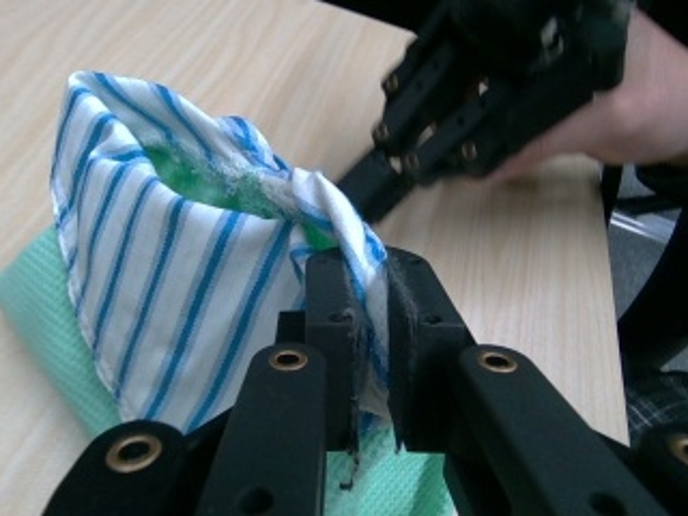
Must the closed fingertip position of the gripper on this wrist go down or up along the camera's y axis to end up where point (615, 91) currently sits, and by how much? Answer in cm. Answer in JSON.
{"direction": "up", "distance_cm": 7.2}

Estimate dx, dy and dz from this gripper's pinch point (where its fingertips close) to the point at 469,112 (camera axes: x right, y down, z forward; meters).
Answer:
(0.043, -0.062, 0.068)

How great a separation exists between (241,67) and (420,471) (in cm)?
26.1

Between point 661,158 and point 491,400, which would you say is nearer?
point 491,400

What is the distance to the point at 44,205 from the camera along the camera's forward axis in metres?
0.209

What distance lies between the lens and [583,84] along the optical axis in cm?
16.5

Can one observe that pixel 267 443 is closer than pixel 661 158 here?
Yes

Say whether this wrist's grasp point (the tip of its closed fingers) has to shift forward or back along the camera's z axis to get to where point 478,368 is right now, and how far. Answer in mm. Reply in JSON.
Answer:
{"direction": "back", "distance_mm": 41}

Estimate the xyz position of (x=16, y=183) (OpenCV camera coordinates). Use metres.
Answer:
(-0.156, -0.035, 0.212)

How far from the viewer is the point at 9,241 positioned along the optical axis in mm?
195

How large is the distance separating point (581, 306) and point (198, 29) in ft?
0.984

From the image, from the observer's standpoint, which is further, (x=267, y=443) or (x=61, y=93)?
(x=61, y=93)

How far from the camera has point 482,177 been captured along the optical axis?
186 mm

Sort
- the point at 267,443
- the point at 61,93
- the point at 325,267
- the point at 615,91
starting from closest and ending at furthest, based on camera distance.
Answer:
the point at 267,443
the point at 325,267
the point at 615,91
the point at 61,93

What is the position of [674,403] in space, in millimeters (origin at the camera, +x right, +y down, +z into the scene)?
(214, 95, 312)

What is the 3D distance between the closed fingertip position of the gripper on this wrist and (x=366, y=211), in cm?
8.9

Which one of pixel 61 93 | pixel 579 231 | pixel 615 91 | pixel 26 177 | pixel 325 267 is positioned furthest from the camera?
pixel 579 231

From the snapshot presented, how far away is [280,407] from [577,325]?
219mm

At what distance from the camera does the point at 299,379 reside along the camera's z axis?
0.222 ft

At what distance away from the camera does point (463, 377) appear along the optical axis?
0.071m

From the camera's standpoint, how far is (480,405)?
0.065 meters

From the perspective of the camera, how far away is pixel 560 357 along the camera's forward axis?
0.744 feet

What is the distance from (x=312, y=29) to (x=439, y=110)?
0.198 m

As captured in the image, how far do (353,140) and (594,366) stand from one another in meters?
0.178

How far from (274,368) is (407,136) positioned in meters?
0.153

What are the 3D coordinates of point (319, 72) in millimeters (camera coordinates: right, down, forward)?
(-17, -129, 320)

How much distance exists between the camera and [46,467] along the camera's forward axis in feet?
0.495
